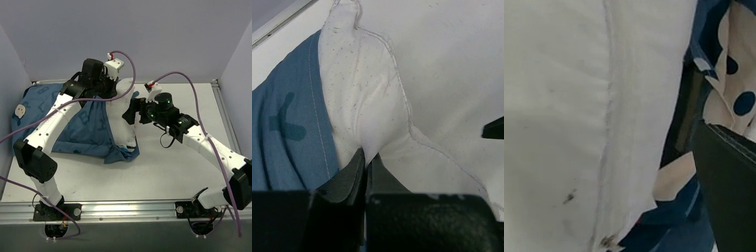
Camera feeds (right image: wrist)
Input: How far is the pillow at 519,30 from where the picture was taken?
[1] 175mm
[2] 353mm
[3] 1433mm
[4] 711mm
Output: 1
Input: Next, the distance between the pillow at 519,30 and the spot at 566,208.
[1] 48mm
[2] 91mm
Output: 2
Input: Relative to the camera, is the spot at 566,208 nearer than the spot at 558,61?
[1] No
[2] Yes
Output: 1
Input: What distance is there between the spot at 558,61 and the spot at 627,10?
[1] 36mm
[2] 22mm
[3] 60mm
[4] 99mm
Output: 1
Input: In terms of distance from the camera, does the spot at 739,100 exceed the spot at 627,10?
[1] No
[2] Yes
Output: 2
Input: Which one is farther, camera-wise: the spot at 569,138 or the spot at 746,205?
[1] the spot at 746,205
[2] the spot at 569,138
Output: 2
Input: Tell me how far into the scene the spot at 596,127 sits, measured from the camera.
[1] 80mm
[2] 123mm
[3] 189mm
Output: 3
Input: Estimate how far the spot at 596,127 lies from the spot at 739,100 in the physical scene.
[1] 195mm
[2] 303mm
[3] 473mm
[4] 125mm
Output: 1
